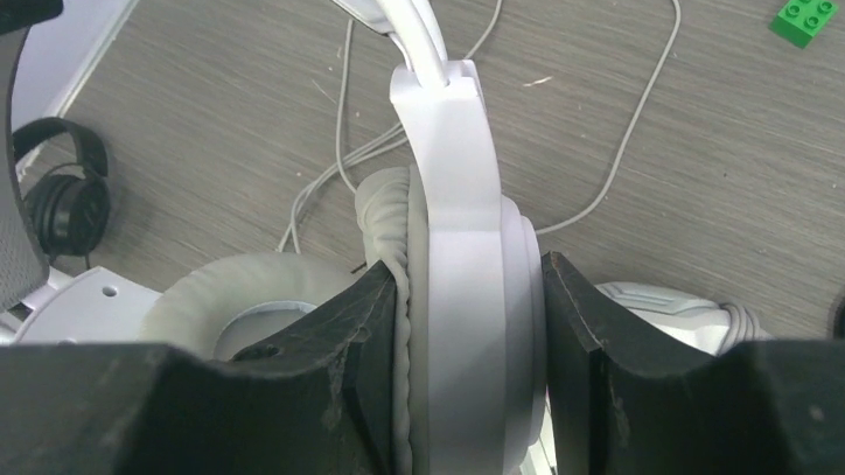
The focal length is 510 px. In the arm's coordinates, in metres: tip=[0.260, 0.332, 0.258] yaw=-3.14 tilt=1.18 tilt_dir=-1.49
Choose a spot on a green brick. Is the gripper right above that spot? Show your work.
Green brick: at (809, 8)
Going straight down, the gripper lands at: (478, 262)
Offset right in the image ≈ 0.213 m
Offset up in the image ≈ 0.225 m
Image right, in the arm's axes = (cos(yaw), sin(yaw)) = (cos(-3.14), sin(-3.14)) = (-1.000, -0.002)
Image up, in the arm's axes = (-sin(yaw), cos(yaw)) = (0.002, -1.000)
Move = offset right × image right + offset up × image up = 0.213 × (-1.000, -0.002) + 0.225 × (0.002, -1.000) = (-0.213, -0.225) m
Target = tip + move = (0.260, 0.332) + (-0.213, -0.225) = (0.047, 0.107) m
Length of the move = √((-0.213)² + (-0.225)²) = 0.310 m
Lined up (within 0.02 m)? 0.310 ≥ 0.02, so no
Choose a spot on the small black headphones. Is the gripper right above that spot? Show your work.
Small black headphones: at (67, 201)
Going straight down, the gripper lands at: (478, 262)
Offset right in the image ≈ -0.376 m
Offset up in the image ≈ 0.093 m
Image right, in the arm's axes = (cos(yaw), sin(yaw)) = (cos(-3.14), sin(-3.14)) = (-1.000, -0.002)
Image up, in the arm's axes = (-sin(yaw), cos(yaw)) = (0.002, -1.000)
Move = offset right × image right + offset up × image up = -0.376 × (-1.000, -0.002) + 0.093 × (0.002, -1.000) = (0.376, -0.092) m
Target = tip + move = (0.260, 0.332) + (0.376, -0.092) = (0.636, 0.240) m
Length of the move = √(0.376² + (-0.092)²) = 0.387 m
Lined up (within 0.02 m)? 0.387 ≥ 0.02, so no
